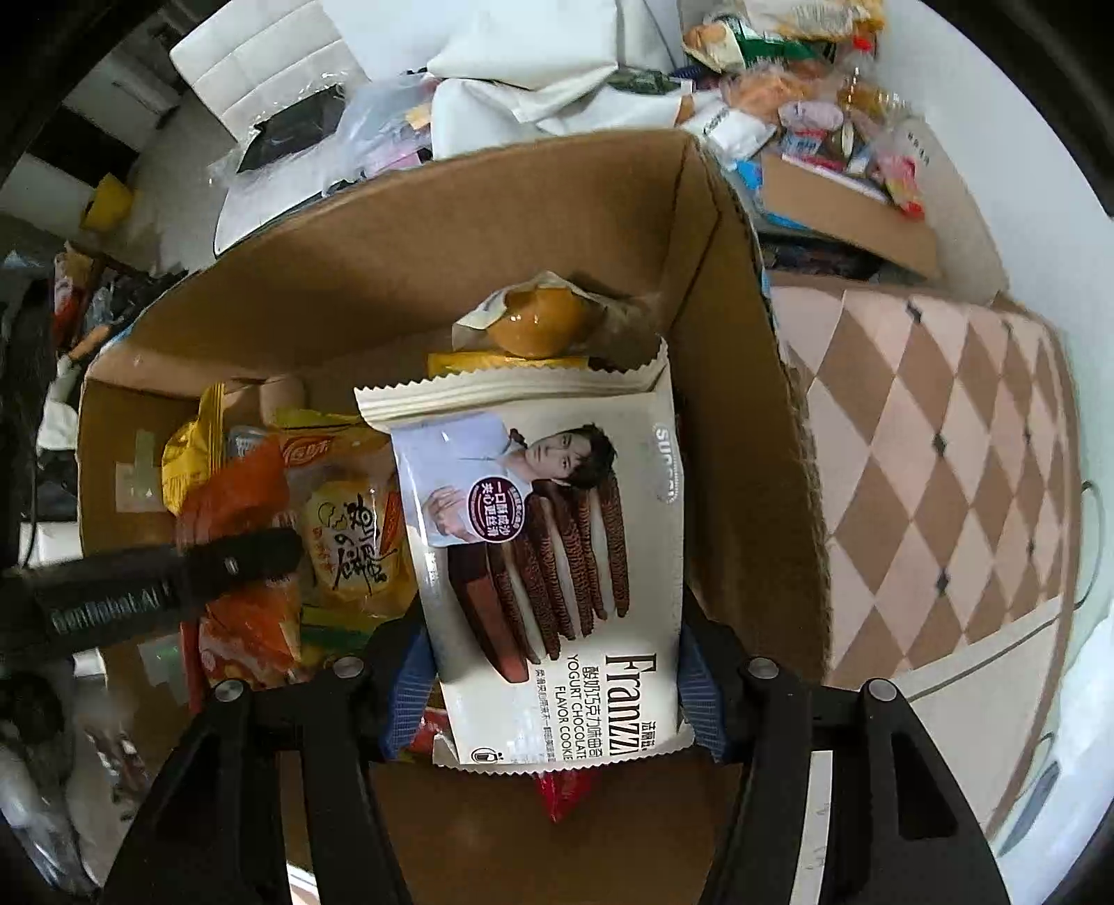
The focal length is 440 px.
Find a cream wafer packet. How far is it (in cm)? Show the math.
Position in the image: (543, 482)
Endpoints: (419, 585), (682, 545)
Span in the image = √((682 − 419)² + (585 − 545)²) = 266 px
Physical span ≈ 5.9 cm
Depth = focal length × physical span / span in the image = 440 × 5.9 / 266 = 9.8 cm
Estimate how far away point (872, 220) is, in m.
0.45
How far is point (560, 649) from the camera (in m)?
0.09
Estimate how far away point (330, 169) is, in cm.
54.3
